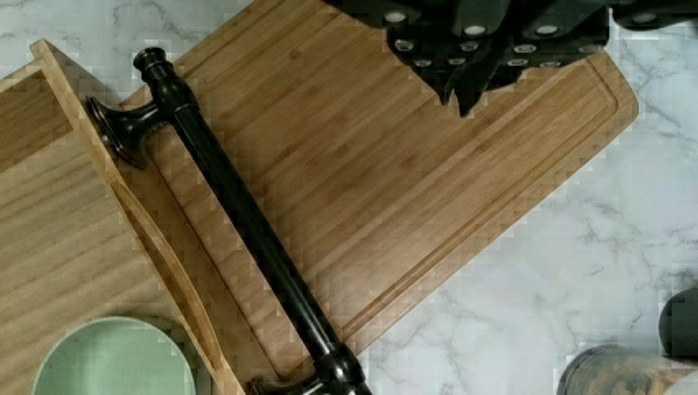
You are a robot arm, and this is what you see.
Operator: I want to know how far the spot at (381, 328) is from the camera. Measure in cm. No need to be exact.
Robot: 42 centimeters from the camera.
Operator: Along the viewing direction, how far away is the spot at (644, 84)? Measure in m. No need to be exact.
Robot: The depth is 0.47 meters.
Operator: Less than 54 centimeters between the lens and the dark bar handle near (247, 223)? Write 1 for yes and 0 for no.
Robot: 1
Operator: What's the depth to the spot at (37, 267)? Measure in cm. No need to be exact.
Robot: Roughly 42 centimeters from the viewpoint.
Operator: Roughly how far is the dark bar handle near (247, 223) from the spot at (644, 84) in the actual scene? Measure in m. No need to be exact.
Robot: I'd say 0.38 meters.
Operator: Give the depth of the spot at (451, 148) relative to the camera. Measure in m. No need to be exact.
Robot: The depth is 0.44 meters.
